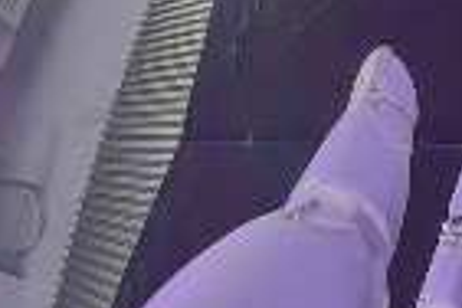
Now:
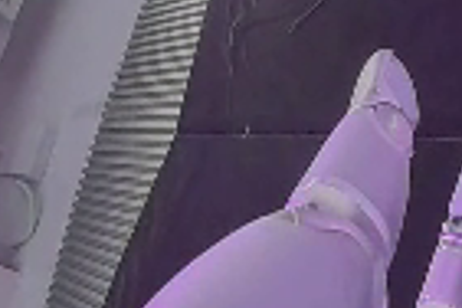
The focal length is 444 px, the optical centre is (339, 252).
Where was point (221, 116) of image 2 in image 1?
[225, 123]
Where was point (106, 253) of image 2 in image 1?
[111, 260]
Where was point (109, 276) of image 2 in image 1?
[115, 283]
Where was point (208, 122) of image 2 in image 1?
[212, 129]
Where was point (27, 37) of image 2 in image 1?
[31, 45]
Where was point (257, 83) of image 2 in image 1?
[261, 90]
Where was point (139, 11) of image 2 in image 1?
[142, 18]
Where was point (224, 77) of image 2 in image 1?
[228, 84]
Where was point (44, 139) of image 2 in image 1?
[48, 146]
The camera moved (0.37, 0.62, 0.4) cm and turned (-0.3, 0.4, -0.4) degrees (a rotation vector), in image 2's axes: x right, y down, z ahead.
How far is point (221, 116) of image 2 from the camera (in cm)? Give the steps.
Match in image 1: (225, 123)
Lens distortion: too large to triangulate
Depth by eye ≈ 112.7 cm
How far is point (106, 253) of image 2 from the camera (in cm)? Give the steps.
Match in image 1: (111, 260)
Lens distortion: too large to triangulate
Depth by eye ≈ 123.6 cm
